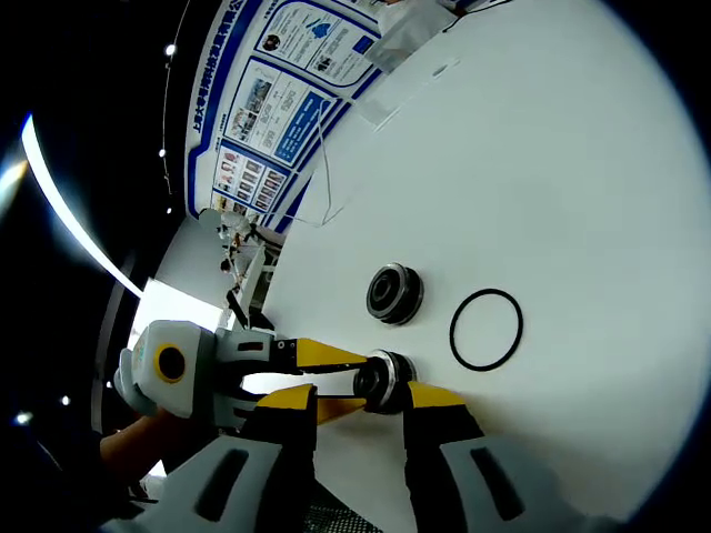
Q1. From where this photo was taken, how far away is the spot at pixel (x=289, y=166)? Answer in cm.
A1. 259.7 cm

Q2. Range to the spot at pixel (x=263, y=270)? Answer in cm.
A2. 201.9 cm

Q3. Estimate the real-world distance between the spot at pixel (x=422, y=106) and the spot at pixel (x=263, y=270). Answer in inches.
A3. 78.6 in

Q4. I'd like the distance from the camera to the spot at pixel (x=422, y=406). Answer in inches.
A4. 3.2 in

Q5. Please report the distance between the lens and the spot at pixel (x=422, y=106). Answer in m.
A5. 0.290 m

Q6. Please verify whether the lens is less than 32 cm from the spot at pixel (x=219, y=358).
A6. yes

